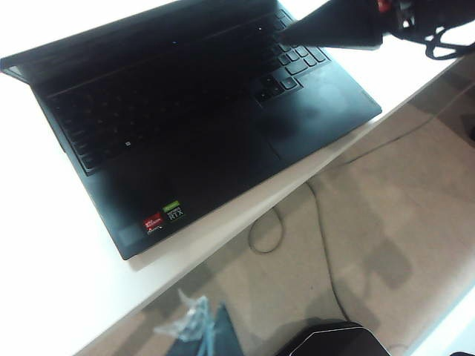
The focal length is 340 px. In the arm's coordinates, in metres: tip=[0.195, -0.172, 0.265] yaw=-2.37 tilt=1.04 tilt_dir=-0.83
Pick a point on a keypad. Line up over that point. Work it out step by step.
Keypad: pixel (297, 60)
Spot straight below the gripper: below the image
Offset right in the image ≈ 0.091 m
Offset up in the image ≈ 0.358 m
Image right, in the arm's axes = (cos(yaw), sin(yaw)) = (cos(-2.37), sin(-2.37)) = (-0.717, -0.697)
Image up, in the arm's axes = (-sin(yaw), cos(yaw)) = (0.697, -0.717)
Move = offset right × image right + offset up × image up = 0.091 × (-0.717, -0.697) + 0.358 × (0.697, -0.717) = (0.184, -0.320) m
Goal = tip + move = (0.195, -0.172) + (0.184, -0.320) = (0.379, -0.492) m
Distance to move = √(0.184² + (-0.320)²) = 0.369 m
Lined up already (within 0.02 m)? 0.369 ≥ 0.02, so no
